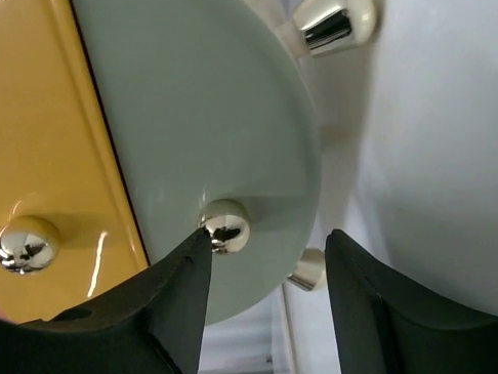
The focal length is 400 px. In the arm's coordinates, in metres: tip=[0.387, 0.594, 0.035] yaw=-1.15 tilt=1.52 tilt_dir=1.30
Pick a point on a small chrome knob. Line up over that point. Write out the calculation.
Small chrome knob: at (28, 242)
Going straight down, the gripper lands at: (378, 233)
Offset right in the picture ≈ -0.014 m
Offset up in the picture ≈ -0.005 m
Picture right, in the arm's axes = (cos(yaw), sin(yaw)) = (cos(-1.15), sin(-1.15)) = (0.408, -0.913)
Picture up, in the arm's axes = (-sin(yaw), cos(yaw)) = (0.913, 0.408)
Move = offset right × picture right + offset up × picture up = -0.014 × (0.408, -0.913) + (-0.005) × (0.913, 0.408) = (-0.010, 0.011) m
Target = tip + move = (0.387, 0.594) + (-0.010, 0.011) = (0.377, 0.605) m
Distance to move = √((-0.010)² + 0.011²) = 0.015 m
Already lined up (within 0.02 m)? 0.015 < 0.02, so yes
